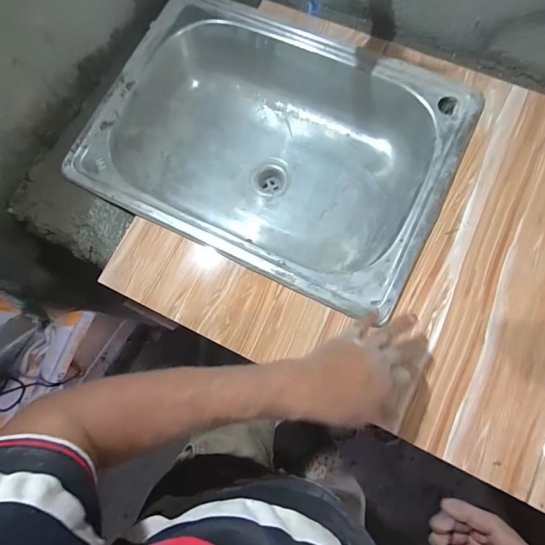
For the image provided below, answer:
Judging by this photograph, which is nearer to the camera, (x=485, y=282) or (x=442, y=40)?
(x=485, y=282)

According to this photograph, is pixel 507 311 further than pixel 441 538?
Yes

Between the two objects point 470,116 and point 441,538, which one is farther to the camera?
point 470,116

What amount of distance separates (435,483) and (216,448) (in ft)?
3.516

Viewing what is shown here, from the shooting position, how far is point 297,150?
69.7cm

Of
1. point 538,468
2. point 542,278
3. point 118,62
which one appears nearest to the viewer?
point 538,468

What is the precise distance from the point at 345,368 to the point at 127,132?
1.735 ft

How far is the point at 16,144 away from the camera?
52.6 centimetres

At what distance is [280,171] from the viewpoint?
689 mm

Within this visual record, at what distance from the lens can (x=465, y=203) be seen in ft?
1.736

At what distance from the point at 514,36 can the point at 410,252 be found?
0.350 meters

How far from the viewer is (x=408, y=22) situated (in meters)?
0.581

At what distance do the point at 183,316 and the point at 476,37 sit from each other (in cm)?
59.7

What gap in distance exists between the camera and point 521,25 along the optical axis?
515 mm

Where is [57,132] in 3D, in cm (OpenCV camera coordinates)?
(-34.8, -22.5, 57.3)

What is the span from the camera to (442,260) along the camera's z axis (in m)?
0.509

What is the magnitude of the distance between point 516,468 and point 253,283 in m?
0.397

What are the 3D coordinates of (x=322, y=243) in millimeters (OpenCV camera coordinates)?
(87, -52, 648)

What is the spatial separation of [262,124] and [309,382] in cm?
54.5

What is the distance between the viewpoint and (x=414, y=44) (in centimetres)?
59.8

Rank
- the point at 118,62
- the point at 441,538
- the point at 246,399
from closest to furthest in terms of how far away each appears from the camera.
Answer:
the point at 246,399 → the point at 441,538 → the point at 118,62

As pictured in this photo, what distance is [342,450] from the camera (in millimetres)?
1351

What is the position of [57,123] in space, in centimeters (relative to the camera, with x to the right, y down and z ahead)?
(-34.3, -23.7, 56.6)
